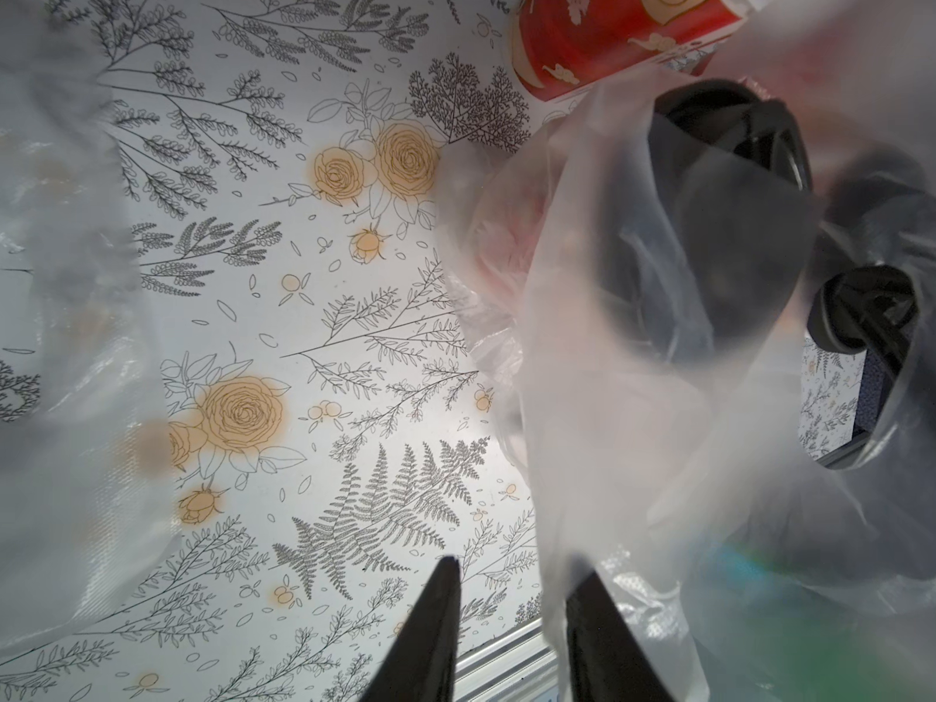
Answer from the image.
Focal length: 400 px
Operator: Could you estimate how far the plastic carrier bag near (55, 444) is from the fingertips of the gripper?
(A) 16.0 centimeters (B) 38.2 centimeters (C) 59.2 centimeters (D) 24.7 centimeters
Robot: D
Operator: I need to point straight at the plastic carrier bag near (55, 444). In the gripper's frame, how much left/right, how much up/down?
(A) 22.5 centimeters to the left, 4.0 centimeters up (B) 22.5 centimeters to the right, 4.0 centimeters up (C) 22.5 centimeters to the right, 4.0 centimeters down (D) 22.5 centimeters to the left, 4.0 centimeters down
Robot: D
